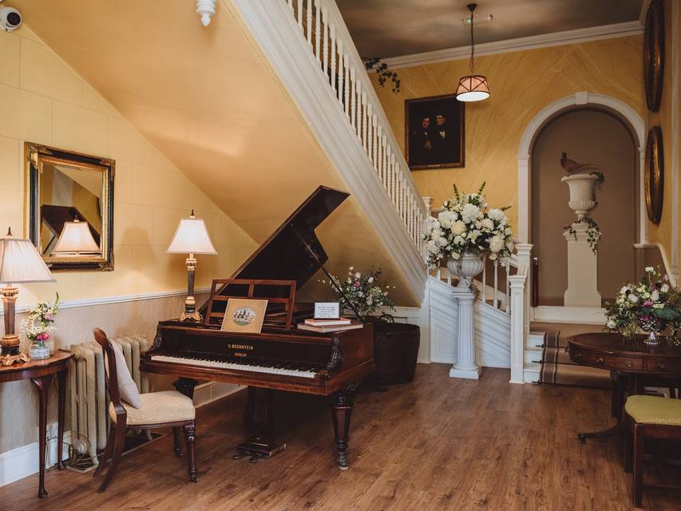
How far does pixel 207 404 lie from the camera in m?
4.78

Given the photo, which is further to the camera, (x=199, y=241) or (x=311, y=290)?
(x=311, y=290)

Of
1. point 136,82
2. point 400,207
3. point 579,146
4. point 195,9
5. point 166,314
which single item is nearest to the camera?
point 195,9

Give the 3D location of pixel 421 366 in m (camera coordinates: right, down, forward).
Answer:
(0.89, 1.24, 6.22)

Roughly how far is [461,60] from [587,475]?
5.70 metres

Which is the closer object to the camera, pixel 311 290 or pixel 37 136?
pixel 37 136

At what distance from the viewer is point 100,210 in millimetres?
3824

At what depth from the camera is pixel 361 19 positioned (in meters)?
6.53

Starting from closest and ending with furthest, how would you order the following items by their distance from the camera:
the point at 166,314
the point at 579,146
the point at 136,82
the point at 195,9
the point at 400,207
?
the point at 195,9
the point at 136,82
the point at 166,314
the point at 400,207
the point at 579,146

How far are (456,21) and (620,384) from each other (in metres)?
4.51

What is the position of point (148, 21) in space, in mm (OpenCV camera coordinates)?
(-1088, -1324, 3127)

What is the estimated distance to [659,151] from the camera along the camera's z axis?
550 centimetres

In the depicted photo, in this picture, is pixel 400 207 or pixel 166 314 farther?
pixel 400 207

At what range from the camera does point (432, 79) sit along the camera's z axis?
301 inches

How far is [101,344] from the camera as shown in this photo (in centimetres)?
293

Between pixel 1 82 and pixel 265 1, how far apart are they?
160 centimetres

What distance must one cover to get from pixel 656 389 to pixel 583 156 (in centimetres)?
399

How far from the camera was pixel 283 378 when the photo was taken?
3.19 meters

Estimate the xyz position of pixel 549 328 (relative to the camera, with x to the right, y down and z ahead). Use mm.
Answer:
(2337, 817, 6314)

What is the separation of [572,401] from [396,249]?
79.9 inches

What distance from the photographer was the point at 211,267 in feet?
16.5

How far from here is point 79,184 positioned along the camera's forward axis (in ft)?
12.0

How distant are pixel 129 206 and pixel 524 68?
5.35m
